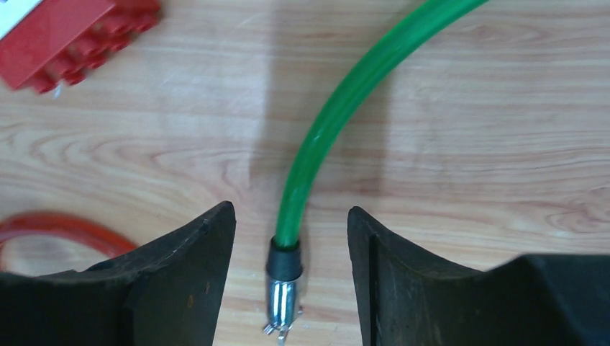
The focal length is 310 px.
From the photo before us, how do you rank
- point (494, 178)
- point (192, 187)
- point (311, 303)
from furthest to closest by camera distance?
point (311, 303) > point (192, 187) > point (494, 178)

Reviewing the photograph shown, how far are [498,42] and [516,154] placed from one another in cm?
5.2

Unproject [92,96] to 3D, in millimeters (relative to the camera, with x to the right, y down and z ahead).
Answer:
(-106, -38, 155)

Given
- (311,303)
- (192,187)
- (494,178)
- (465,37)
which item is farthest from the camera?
(311,303)

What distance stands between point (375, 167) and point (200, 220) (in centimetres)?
8.6

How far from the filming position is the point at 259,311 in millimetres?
215

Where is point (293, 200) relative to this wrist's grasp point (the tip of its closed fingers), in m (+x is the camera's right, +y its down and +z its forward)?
(0.002, -0.004, 0.003)

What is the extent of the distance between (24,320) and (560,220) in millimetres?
201

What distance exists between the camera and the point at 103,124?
0.162m

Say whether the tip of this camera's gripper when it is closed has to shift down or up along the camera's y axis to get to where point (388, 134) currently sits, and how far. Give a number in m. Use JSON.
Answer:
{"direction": "up", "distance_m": 0.035}

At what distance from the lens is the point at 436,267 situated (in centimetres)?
7.2

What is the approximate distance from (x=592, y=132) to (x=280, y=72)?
13.8 centimetres

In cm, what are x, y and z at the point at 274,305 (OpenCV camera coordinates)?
(-1.6, 7.7, 17.7)

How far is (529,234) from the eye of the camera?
0.159 m

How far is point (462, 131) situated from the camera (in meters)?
0.139

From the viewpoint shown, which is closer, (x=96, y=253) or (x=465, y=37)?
(x=465, y=37)

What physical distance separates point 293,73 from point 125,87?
8.4cm

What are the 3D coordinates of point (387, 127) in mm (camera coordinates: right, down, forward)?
(40, -20, 143)

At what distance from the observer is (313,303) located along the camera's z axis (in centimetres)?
20.4

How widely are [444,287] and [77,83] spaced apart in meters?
0.175

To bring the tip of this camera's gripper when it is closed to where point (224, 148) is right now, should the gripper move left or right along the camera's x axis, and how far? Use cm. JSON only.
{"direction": "left", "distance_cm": 3.4}

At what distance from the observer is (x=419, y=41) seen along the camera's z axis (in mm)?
117

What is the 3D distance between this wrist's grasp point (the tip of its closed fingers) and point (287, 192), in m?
0.008

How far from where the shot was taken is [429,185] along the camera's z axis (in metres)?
0.154

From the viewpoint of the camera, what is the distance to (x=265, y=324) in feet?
0.725

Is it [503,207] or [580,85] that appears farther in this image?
[503,207]

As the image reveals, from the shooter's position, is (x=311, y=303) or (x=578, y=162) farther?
(x=311, y=303)
